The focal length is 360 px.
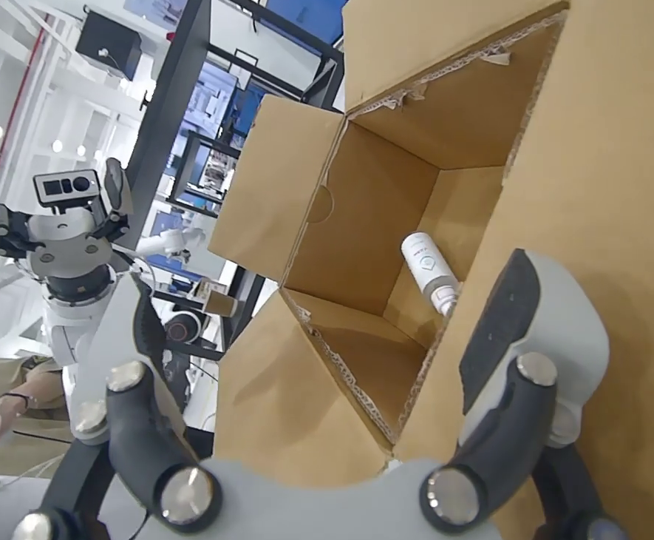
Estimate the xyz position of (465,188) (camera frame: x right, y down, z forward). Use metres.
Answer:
(0.162, -0.091, 0.411)

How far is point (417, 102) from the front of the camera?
0.302 m

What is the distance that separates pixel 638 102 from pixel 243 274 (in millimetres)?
1066

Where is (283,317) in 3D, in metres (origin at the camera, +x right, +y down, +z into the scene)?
(-0.046, 0.052, 0.366)

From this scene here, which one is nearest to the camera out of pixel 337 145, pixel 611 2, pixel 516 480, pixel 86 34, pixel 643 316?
pixel 516 480

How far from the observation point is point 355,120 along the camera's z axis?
1.361 ft

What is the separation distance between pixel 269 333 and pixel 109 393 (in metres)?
0.295

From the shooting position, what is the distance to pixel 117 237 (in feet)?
1.213

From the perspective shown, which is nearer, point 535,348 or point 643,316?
point 535,348

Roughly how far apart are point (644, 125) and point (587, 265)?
0.053 meters

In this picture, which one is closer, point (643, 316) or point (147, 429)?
point (147, 429)

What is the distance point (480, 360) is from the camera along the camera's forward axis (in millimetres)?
84

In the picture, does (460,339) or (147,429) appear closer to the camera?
(147,429)

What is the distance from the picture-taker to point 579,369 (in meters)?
0.076

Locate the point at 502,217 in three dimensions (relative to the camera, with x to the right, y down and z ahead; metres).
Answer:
(0.080, -0.022, 0.159)

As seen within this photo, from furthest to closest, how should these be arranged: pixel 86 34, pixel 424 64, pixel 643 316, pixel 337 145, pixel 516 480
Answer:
pixel 86 34 > pixel 337 145 > pixel 424 64 > pixel 643 316 > pixel 516 480

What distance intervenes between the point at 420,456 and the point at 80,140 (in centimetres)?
613.6

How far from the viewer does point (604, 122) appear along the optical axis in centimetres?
12.5

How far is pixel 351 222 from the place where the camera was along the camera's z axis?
0.455m

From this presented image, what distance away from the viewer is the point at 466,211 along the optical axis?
400 mm

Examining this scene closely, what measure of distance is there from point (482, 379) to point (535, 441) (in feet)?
0.054

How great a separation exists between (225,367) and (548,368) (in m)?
0.380

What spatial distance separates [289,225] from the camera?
17.72 inches
